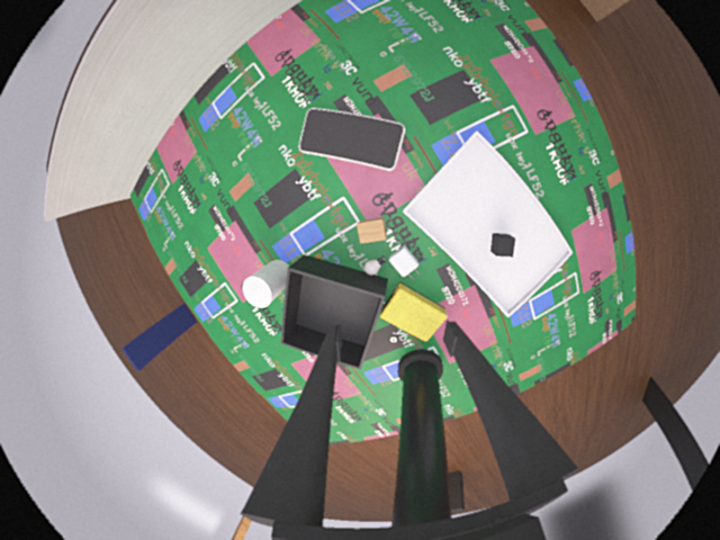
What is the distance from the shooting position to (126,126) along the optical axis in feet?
0.857

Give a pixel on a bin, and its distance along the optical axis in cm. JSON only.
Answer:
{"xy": [331, 307], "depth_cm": 43.8}

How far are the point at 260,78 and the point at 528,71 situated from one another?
0.445m

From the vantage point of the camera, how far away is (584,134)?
25.1 centimetres

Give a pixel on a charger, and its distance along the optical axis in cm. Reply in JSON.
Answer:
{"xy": [404, 261], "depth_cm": 36.7}

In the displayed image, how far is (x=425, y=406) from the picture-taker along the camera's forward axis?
1.055 ft

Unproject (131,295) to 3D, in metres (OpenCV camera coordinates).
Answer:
(-2.238, 0.247, 1.691)

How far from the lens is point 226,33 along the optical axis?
0.780 feet

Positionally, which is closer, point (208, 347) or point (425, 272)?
point (425, 272)

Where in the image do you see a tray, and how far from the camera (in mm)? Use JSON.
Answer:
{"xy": [486, 208], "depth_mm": 334}

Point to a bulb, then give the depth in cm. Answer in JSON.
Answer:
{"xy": [375, 266], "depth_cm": 37.9}

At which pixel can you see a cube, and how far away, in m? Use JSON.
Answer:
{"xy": [503, 244], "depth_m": 0.319}

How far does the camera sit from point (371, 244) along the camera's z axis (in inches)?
15.29

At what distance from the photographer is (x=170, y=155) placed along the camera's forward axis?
389 mm

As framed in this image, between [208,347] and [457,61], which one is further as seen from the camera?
[208,347]

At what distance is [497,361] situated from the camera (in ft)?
1.396

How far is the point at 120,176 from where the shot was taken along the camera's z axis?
14.07 inches

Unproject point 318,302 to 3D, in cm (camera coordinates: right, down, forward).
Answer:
(-7.4, 5.7, 43.9)

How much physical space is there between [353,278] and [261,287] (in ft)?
0.464

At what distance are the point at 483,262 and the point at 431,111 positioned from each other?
0.245 metres

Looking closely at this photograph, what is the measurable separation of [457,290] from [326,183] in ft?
0.892

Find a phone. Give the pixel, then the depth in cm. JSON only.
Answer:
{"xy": [352, 137], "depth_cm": 32.7}

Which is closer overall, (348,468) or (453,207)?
(453,207)
